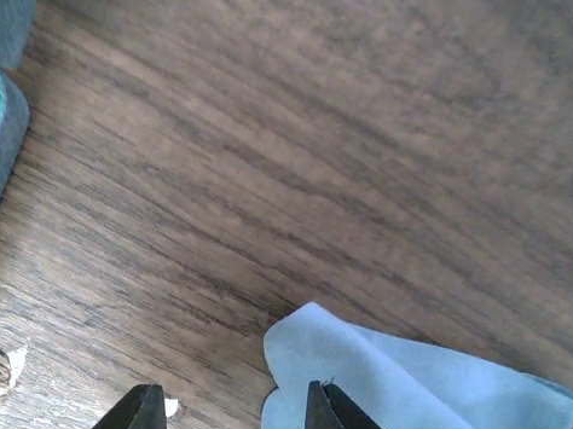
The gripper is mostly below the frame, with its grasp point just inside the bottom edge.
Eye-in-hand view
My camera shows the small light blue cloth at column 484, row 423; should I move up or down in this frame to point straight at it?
It's down.

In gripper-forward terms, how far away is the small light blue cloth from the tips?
The small light blue cloth is 0.6 in ahead.

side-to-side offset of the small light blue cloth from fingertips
It's 2.4 in right.

